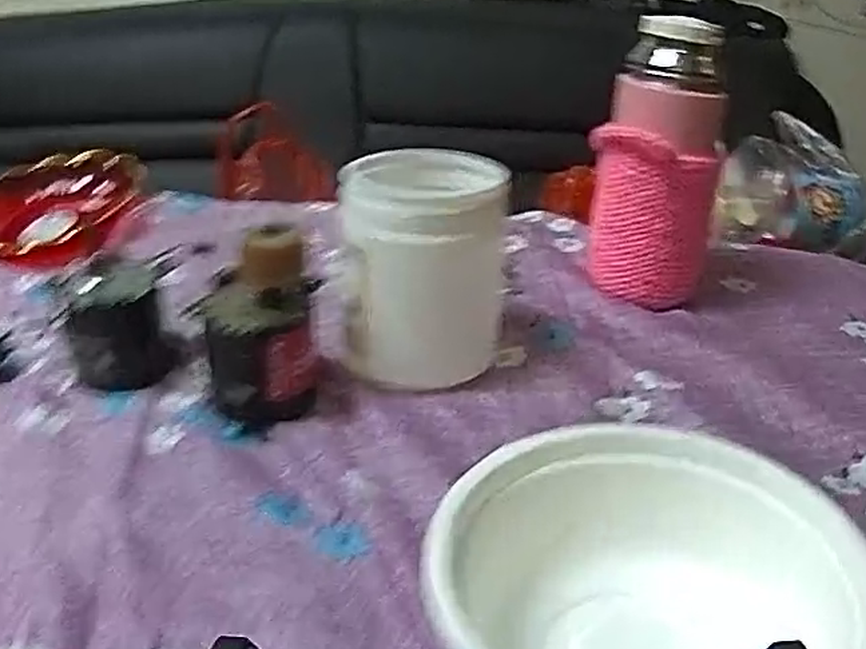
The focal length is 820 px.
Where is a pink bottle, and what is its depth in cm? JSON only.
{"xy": [656, 151], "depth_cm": 46.5}
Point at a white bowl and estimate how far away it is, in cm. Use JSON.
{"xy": [612, 580], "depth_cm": 30.6}
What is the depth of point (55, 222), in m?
0.58
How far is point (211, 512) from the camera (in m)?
0.33
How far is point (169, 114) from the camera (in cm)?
132.1
